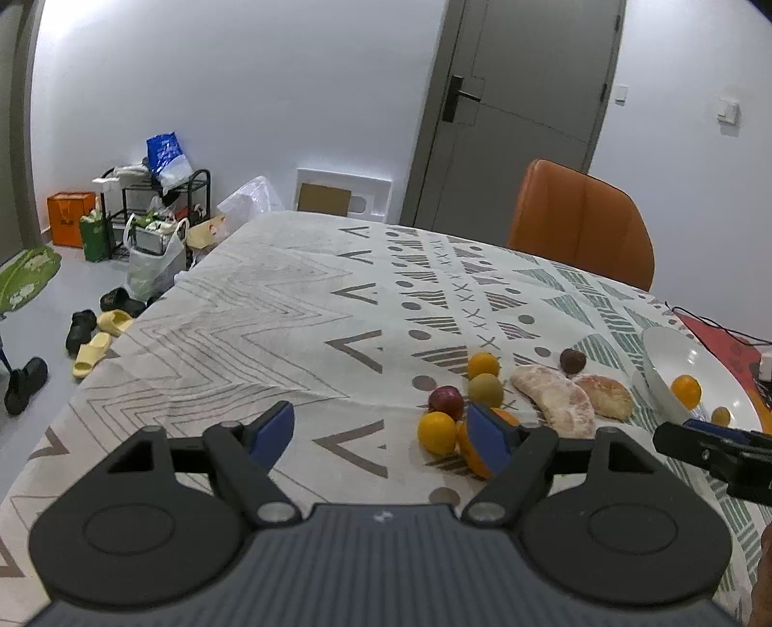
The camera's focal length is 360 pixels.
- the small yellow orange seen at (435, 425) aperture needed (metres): 0.023
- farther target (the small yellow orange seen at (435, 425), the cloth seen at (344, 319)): cloth
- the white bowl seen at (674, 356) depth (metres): 0.334
